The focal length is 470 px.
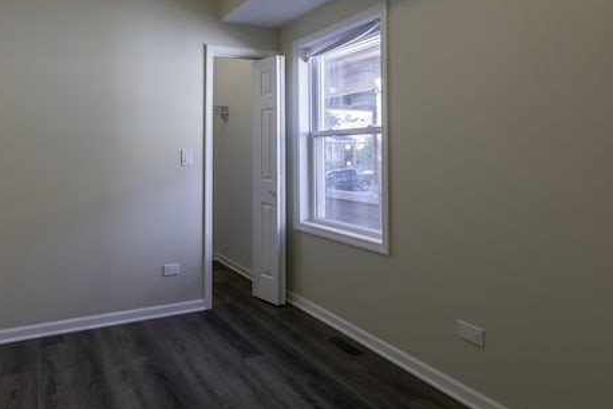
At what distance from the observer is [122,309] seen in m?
3.54

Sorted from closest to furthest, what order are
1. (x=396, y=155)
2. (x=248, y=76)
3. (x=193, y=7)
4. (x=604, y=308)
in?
(x=604, y=308) < (x=396, y=155) < (x=193, y=7) < (x=248, y=76)

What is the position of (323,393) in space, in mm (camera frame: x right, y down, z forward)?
(88, 1010, 2478)

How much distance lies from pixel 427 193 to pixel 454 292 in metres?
0.55

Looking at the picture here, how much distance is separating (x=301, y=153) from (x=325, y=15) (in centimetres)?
106

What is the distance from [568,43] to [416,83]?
2.85ft

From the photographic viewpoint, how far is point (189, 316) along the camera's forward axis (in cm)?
371

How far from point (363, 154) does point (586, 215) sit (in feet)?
5.29

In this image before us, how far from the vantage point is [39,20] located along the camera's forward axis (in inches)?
125

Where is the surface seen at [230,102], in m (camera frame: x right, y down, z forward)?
(-0.84, -1.14, 5.18)

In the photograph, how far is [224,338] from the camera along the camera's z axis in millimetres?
3229

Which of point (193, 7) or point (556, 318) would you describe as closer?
point (556, 318)

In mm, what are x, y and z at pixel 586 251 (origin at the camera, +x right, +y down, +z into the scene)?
(1107, 189, 1875)

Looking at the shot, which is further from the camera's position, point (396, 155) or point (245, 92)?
point (245, 92)

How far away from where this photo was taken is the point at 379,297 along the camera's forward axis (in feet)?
9.86

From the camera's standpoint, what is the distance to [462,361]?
7.95 ft

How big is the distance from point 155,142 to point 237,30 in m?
1.19

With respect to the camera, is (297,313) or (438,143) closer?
(438,143)

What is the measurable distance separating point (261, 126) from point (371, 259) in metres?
1.65

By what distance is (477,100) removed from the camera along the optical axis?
2.32m

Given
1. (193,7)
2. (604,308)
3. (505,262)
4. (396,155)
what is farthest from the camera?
(193,7)

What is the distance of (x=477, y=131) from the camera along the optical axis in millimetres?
2324

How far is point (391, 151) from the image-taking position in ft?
9.41
